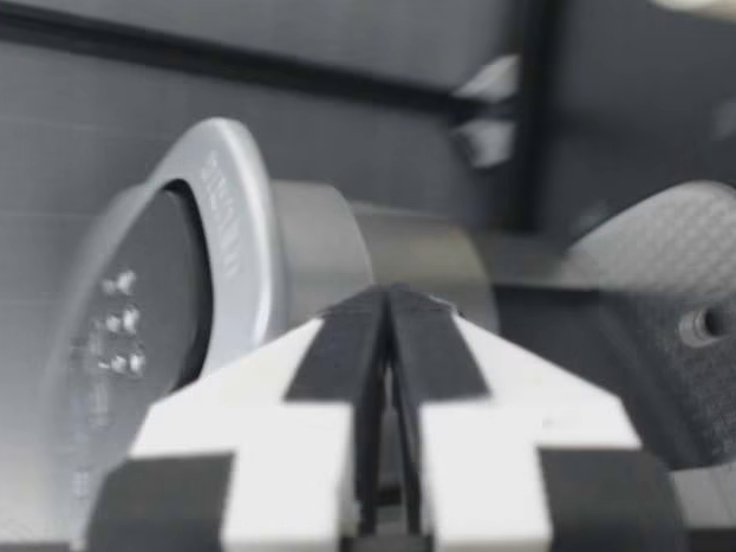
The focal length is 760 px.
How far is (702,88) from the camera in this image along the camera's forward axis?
37.6cm

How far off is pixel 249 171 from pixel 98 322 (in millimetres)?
97

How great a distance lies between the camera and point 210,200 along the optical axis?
21.4 cm

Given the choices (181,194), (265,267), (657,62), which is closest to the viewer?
(265,267)

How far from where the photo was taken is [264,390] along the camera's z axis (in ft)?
0.24

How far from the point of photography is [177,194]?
0.23 metres

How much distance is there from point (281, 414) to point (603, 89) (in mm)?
416

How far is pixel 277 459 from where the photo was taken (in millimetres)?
60

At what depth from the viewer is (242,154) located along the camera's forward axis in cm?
20.9

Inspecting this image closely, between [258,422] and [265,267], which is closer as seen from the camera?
[258,422]

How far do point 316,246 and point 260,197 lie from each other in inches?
0.83

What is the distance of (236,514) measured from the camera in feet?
0.18

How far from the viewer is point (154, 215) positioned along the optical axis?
231mm

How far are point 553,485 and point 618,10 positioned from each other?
42.7cm

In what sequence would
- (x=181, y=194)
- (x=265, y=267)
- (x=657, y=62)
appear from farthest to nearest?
(x=657, y=62) > (x=181, y=194) > (x=265, y=267)

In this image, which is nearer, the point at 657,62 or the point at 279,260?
the point at 279,260

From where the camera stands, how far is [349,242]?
21.7cm

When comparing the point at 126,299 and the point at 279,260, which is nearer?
the point at 279,260

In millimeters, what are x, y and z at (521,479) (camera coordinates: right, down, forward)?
(12, 15, 57)

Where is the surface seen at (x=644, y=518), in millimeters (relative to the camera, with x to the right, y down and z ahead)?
(19, 17, 52)

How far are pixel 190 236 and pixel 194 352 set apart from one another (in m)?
0.03

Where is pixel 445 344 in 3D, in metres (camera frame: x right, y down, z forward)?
(0.009, 0.008, 0.086)

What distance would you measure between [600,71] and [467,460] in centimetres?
42.3
